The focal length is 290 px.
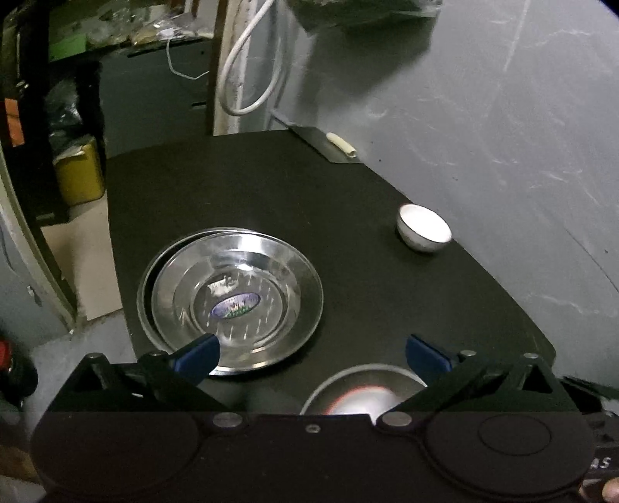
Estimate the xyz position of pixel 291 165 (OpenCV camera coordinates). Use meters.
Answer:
(-0.038, -0.183, 0.501)

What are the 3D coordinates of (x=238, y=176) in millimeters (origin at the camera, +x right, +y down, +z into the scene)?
(-120, -145, 443)

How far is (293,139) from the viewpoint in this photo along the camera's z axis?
0.580 m

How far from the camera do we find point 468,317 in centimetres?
33.7

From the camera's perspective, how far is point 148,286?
0.239 meters

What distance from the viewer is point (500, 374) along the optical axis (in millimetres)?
75

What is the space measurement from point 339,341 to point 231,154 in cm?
39.1

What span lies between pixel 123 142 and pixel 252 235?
105.3cm

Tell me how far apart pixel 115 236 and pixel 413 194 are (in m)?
0.490

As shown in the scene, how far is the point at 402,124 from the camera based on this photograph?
470 mm

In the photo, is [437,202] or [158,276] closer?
[158,276]

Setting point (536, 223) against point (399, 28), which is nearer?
point (536, 223)

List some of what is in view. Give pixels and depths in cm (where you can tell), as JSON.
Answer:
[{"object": "yellow box", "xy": [79, 174], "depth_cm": 117.7}, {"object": "steel plate", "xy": [290, 309], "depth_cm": 27.1}, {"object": "black table", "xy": [348, 271], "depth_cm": 34.9}, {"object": "small white bowl", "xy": [424, 232]}, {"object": "pale handle", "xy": [341, 144], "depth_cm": 58.4}]

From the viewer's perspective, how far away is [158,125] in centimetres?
96.4

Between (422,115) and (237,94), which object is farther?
(237,94)

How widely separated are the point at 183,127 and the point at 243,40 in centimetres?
67.0

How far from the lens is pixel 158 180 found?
395 mm

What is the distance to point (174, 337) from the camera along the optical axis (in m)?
0.217
